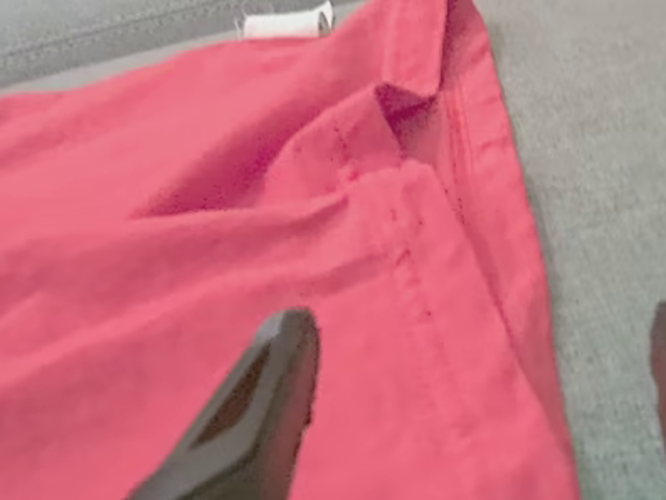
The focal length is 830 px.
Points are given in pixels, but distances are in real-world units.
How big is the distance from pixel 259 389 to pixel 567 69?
169 millimetres

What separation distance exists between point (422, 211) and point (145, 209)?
0.224ft

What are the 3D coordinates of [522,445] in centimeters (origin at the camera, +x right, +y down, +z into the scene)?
(2.9, 3.0, 12.6)

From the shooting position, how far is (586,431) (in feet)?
0.443

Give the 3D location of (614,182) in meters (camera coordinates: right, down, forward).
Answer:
(0.064, -0.016, 0.183)

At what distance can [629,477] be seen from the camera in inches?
4.99

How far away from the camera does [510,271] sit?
164 millimetres

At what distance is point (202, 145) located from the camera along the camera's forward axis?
8.66 inches

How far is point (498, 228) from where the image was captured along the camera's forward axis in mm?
174

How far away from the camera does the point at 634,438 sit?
13.2 cm

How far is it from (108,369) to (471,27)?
149 millimetres

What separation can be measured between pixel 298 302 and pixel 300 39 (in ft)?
0.439

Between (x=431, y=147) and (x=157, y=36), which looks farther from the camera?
(x=157, y=36)

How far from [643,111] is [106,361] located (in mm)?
139

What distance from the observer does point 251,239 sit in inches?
7.24

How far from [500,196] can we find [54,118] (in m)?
0.149

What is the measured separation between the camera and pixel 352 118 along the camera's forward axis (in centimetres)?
20.6

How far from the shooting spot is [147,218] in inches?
7.56

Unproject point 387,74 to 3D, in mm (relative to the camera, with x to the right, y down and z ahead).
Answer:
(16, -49, 234)
